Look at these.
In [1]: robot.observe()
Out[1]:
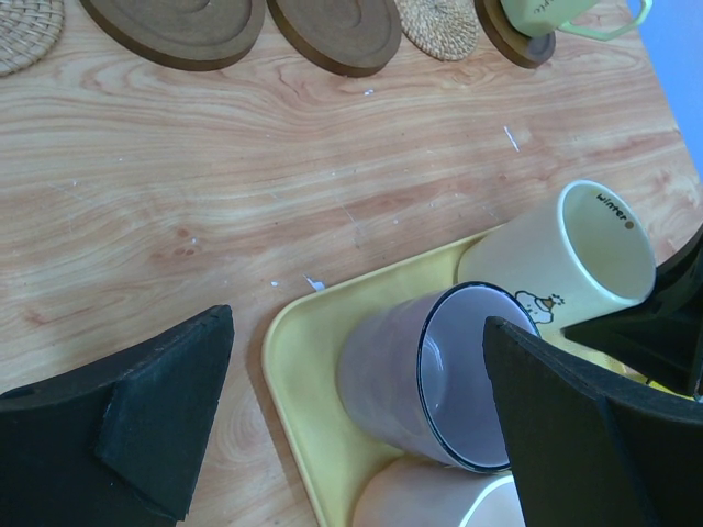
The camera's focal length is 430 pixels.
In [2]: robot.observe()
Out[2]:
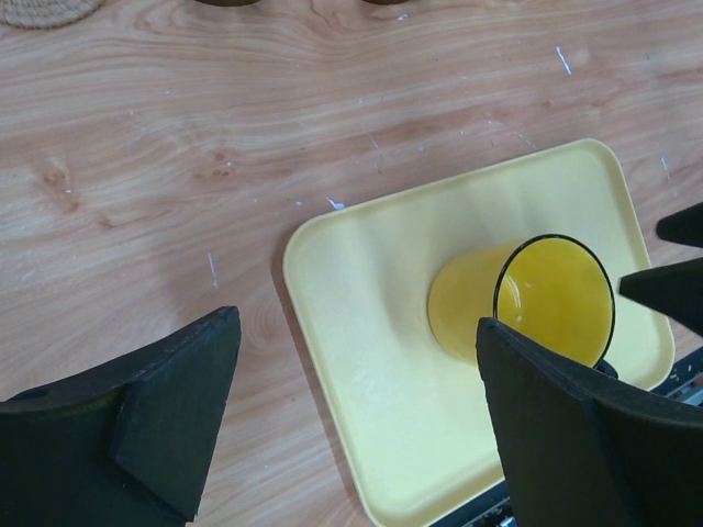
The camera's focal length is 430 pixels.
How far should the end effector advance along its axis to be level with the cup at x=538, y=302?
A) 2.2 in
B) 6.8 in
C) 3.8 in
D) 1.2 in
C

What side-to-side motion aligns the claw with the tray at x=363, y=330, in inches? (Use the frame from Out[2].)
right 0.1 in

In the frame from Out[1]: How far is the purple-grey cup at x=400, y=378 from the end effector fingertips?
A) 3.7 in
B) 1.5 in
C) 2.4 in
C

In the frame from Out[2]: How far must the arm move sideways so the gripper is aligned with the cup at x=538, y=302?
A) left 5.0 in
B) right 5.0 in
B

